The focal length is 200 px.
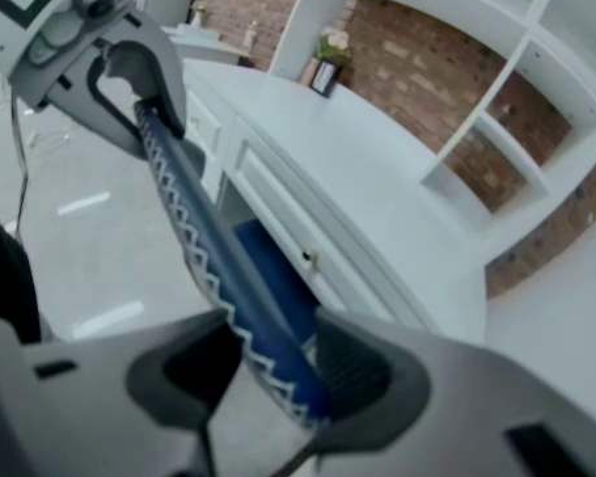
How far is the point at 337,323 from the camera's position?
0.082 meters

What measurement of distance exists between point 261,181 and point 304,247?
5.91 inches

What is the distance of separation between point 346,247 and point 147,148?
0.259 meters

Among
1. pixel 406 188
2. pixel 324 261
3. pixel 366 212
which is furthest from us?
pixel 406 188

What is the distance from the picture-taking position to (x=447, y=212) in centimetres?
48.2

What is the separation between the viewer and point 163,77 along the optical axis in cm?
10.1

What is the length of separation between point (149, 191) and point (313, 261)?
3.564 ft

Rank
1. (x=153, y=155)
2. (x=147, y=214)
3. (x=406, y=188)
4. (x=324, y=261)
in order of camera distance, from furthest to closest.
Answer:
(x=147, y=214)
(x=406, y=188)
(x=324, y=261)
(x=153, y=155)

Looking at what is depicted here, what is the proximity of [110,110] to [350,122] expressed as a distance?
681mm

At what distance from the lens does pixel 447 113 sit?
1.807 ft

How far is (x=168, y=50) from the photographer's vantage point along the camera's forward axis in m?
0.092

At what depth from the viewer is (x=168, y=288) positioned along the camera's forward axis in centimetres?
72.5

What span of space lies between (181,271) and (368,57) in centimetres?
127.1

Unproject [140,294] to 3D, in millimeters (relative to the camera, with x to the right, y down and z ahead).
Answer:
(-637, 249, 655)

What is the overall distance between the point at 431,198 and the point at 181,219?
0.584m

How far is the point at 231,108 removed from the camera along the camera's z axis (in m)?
0.347

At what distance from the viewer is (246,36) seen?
0.891 meters

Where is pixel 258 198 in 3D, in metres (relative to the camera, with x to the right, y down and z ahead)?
(-0.080, -0.082, 0.389)

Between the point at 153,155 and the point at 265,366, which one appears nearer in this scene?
the point at 265,366

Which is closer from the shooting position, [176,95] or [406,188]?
[176,95]

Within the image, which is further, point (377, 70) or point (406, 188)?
point (377, 70)

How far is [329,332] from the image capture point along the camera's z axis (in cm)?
8.5

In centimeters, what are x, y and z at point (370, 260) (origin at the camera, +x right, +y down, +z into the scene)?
(9.7, 3.0, 26.1)
